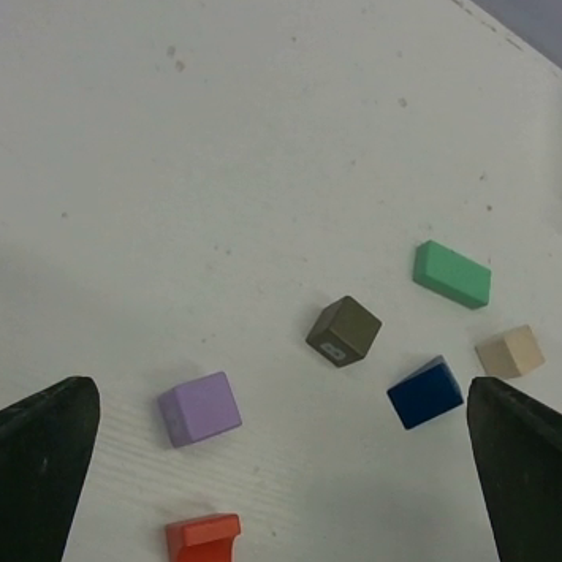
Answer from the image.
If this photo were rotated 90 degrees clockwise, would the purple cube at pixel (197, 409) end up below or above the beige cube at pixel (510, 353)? above
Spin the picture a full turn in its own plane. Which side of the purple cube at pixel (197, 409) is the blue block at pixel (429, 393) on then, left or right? right
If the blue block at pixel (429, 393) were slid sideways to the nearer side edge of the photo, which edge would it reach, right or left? right
